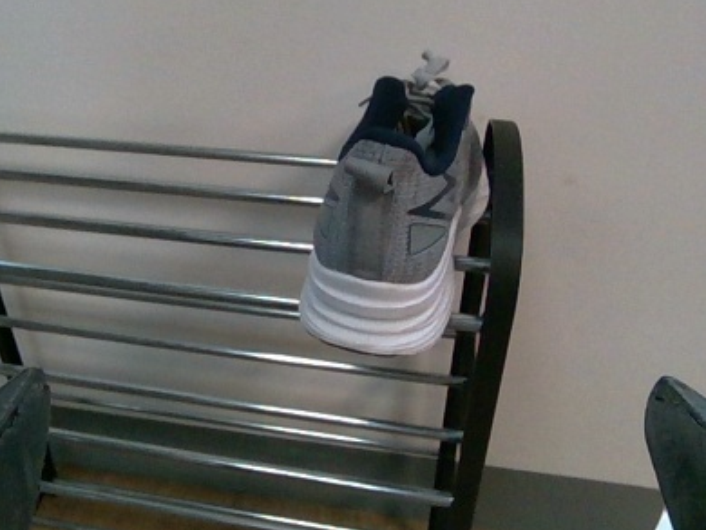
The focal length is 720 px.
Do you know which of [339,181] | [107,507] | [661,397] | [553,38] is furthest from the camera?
[107,507]

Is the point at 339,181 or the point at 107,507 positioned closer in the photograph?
the point at 339,181

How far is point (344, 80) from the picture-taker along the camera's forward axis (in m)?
0.558

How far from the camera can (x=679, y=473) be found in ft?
0.316

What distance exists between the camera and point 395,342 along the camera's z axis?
1.225 feet

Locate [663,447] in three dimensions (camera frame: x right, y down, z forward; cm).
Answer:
(4.1, 2.4, 10.0)

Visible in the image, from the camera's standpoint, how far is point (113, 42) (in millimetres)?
558

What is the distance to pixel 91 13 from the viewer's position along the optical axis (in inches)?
21.53

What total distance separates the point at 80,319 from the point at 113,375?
0.078 m

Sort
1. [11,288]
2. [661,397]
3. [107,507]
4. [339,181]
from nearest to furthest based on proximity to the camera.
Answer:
[661,397] → [339,181] → [11,288] → [107,507]

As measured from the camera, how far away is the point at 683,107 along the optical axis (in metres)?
0.550

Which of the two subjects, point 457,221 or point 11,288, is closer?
point 457,221

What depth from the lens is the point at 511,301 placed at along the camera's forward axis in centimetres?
42.6

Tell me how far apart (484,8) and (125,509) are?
29.83 inches

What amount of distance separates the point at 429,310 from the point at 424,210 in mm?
55

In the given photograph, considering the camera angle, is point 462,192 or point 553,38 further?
point 553,38

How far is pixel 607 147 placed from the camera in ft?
1.874

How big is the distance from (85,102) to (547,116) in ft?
1.237

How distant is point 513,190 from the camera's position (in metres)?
0.431

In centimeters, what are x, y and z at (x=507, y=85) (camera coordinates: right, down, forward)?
(11.6, -13.6, 55.0)

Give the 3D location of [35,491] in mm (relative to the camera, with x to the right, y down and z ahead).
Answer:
(-42, 30, 93)

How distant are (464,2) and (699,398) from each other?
471 mm

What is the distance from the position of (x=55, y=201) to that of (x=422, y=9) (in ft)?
1.251
